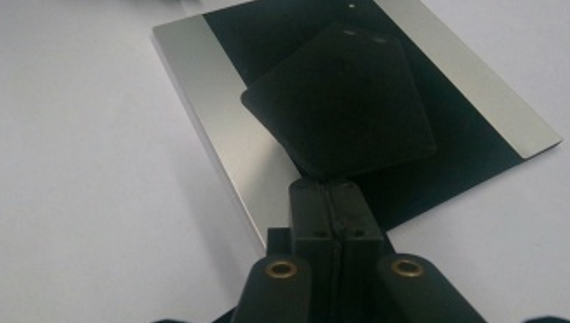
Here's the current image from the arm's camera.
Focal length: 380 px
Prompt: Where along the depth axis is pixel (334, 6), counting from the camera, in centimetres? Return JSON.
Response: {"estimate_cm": 23.7}

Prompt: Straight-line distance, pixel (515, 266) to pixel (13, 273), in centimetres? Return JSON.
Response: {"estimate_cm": 20.3}

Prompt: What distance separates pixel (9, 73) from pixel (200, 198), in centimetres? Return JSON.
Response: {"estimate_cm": 12.3}

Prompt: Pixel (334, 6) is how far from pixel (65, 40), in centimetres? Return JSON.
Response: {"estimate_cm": 15.6}

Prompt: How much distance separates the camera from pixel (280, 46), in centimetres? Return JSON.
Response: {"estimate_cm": 21.6}

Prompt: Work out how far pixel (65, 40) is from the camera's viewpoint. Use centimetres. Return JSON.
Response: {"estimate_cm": 20.9}

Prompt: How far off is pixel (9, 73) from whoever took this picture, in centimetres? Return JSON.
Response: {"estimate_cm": 19.4}

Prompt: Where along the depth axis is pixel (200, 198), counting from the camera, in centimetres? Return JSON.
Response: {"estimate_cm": 16.4}

